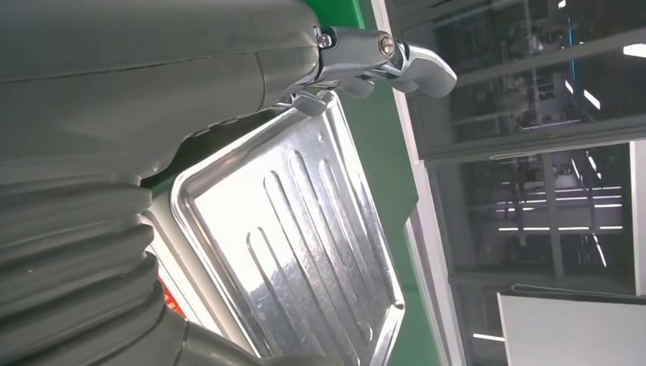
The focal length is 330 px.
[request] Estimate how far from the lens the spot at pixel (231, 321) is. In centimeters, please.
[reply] The depth of the spot at pixel (231, 321) is 20.0 cm.
